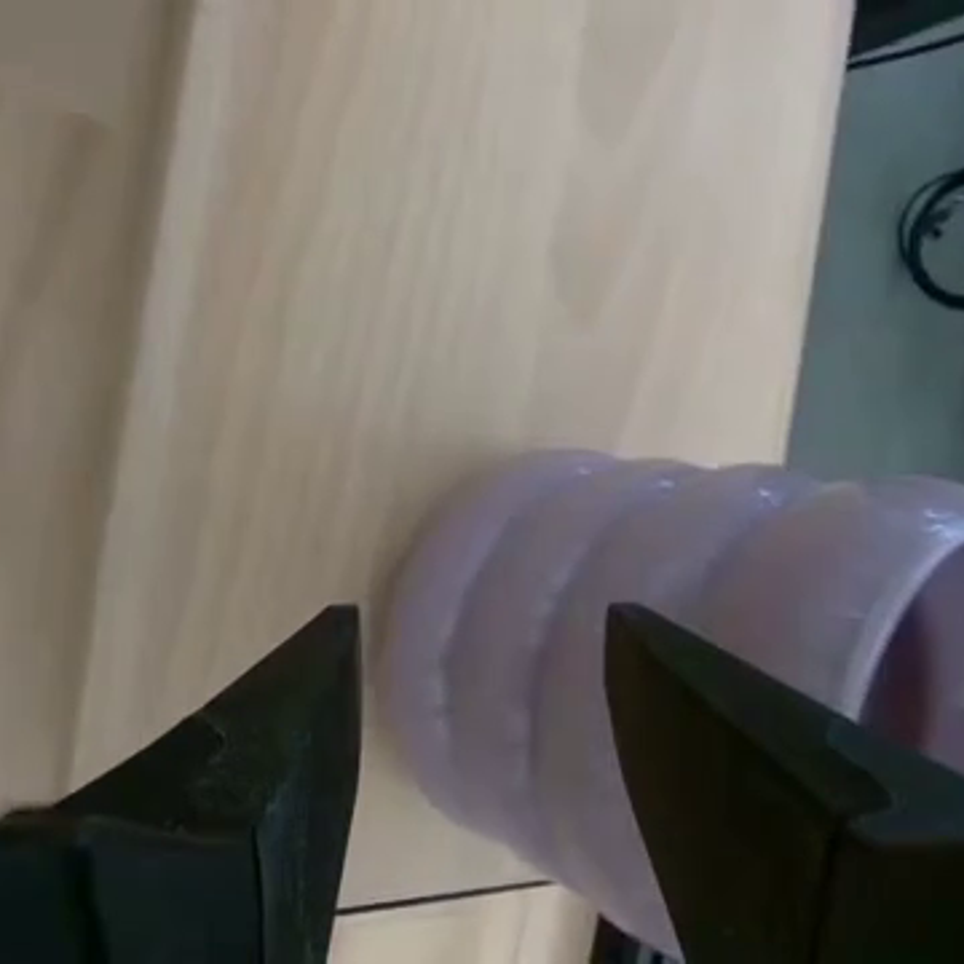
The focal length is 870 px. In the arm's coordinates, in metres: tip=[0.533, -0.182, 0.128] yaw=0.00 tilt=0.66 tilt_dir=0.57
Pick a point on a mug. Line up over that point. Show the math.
Mug: pixel (654, 558)
Where the gripper would land: (248, 567)
Gap right in the image ~ 0.052 m
Gap up in the image ~ 0.005 m
Image right, in the arm's axes = (cos(yaw), sin(yaw)) = (cos(0.00), sin(0.00)) = (1.000, 0.000)
Image up, in the arm's axes = (-sin(yaw), cos(yaw)) = (0.000, 1.000)
Move = gap right * image right + gap up * image up = 0.052 * (1.000, 0.000) + 0.005 * (0.000, 1.000) = (0.052, 0.005) m
New position = tip + move = (0.533, -0.182) + (0.052, 0.005) = (0.585, -0.177) m
Distance to move = sqrt(0.052**2 + 0.005**2) = 0.052 m
Lined up before moving (within 0.02 m)? 0.052 >= 0.02, so no
